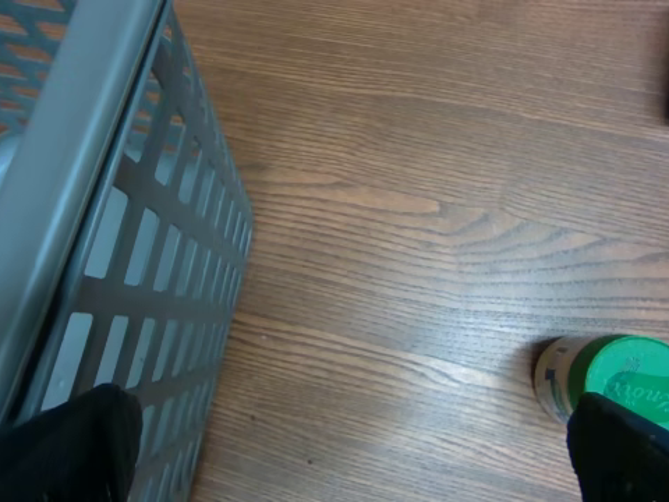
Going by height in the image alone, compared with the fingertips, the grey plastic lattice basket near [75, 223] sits higher.
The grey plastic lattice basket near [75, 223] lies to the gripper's left.
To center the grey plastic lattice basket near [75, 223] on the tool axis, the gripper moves 5.0 centimetres left and 4.0 centimetres up.
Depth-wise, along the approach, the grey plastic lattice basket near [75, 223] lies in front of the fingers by 0.7 centimetres.
